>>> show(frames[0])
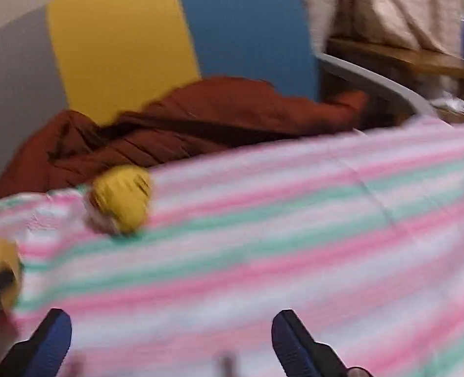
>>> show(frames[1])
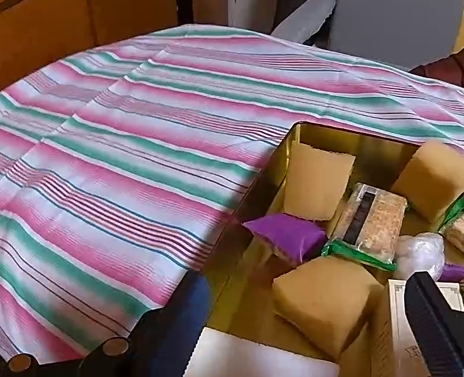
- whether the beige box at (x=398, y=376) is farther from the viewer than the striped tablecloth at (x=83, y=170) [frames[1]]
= no
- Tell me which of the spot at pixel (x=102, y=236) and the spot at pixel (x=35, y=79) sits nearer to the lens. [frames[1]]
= spot at pixel (x=102, y=236)
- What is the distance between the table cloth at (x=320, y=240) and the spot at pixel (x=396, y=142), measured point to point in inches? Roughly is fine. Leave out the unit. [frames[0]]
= 9
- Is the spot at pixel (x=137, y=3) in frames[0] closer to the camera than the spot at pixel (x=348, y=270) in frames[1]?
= no
